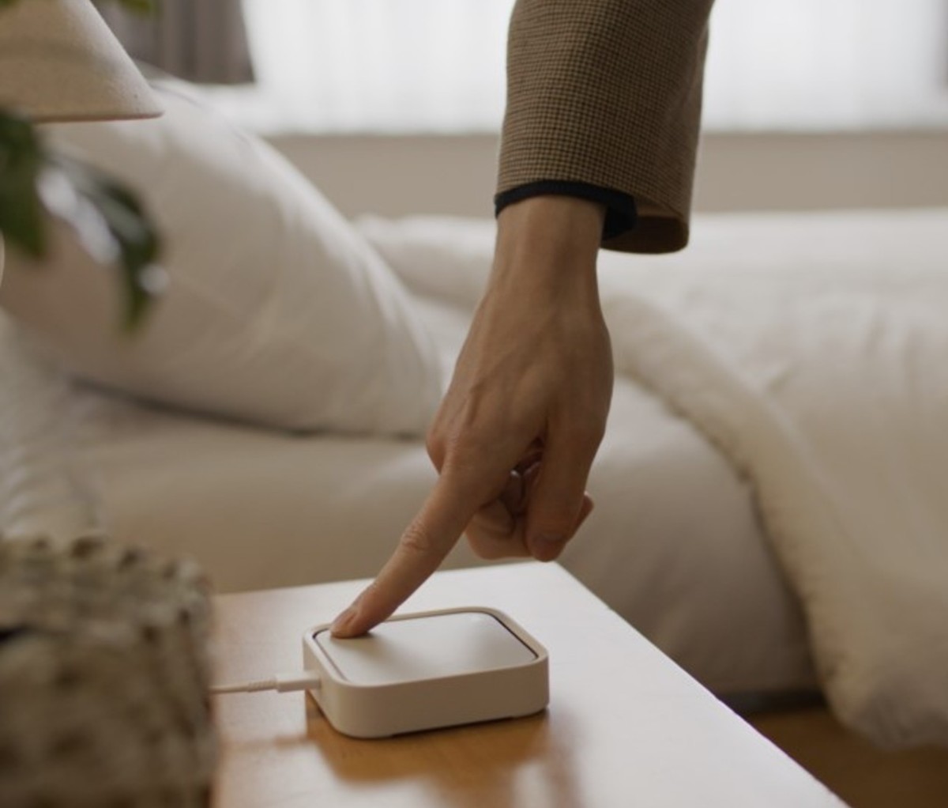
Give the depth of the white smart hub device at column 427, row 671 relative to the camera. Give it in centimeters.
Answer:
The white smart hub device at column 427, row 671 sits about 90.9 cm away.
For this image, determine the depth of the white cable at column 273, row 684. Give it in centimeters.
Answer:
That's 94.3 cm.
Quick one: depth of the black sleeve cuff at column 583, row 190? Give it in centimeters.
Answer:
The depth is 99.0 cm.
